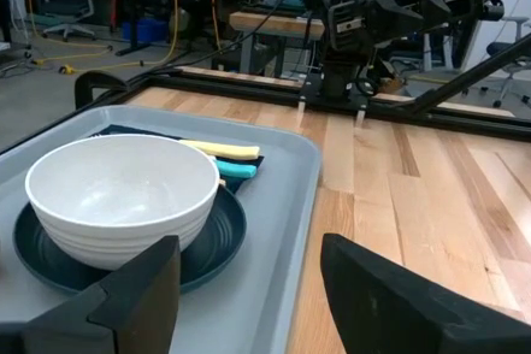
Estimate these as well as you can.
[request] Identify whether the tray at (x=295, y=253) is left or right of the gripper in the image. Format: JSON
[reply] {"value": "right"}
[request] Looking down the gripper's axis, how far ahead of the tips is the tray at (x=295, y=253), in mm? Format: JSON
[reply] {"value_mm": 198}
